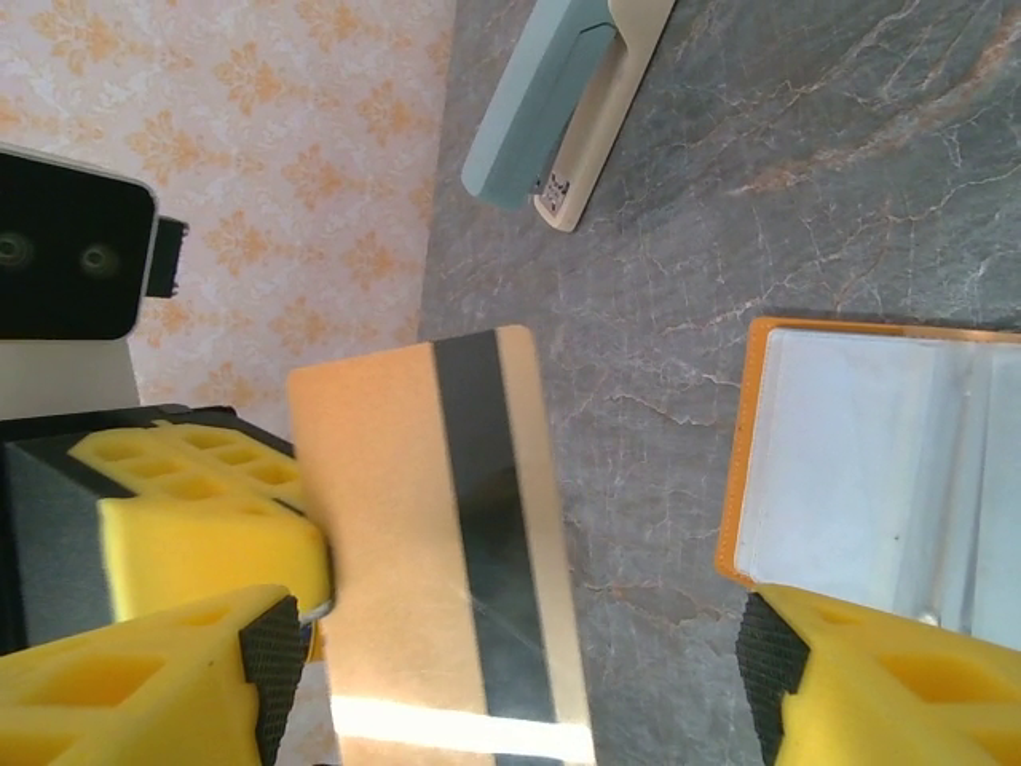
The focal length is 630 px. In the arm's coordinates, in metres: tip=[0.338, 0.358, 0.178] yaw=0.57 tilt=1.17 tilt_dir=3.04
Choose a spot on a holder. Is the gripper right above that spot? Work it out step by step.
Holder: pixel (894, 463)
Going straight down, the gripper lands at: (1016, 550)
Error right in the image ≈ -0.029 m
Error up in the image ≈ 0.023 m
Image right, in the arm's axes = (cos(yaw), sin(yaw)) = (cos(0.57), sin(0.57)) = (0.842, 0.540)
Image up, in the arm's axes = (-sin(yaw), cos(yaw)) = (-0.540, 0.842)
Move = error right × image right + error up × image up = -0.029 × (0.842, 0.540) + 0.023 × (-0.540, 0.842) = (-0.037, 0.004) m
Target = tip + move = (0.338, 0.358) + (-0.037, 0.004) = (0.301, 0.362) m
Distance to move = √((-0.037)² + 0.004²) = 0.037 m
Lined up (within 0.02 m)? 0.037 ≥ 0.02, so no
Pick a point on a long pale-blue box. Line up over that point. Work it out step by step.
Long pale-blue box: pixel (559, 98)
Going straight down, the gripper lands at: (1016, 550)
Error right in the image ≈ -0.154 m
Error up in the image ≈ 0.204 m
Image right, in the arm's axes = (cos(yaw), sin(yaw)) = (cos(0.57), sin(0.57)) = (0.842, 0.540)
Image up, in the arm's axes = (-sin(yaw), cos(yaw)) = (-0.540, 0.842)
Move = error right × image right + error up × image up = -0.154 × (0.842, 0.540) + 0.204 × (-0.540, 0.842) = (-0.240, 0.089) m
Target = tip + move = (0.338, 0.358) + (-0.240, 0.089) = (0.098, 0.447) m
Distance to move = √((-0.240)² + 0.089²) = 0.256 m
Already lined up (within 0.02 m)? 0.256 ≥ 0.02, so no
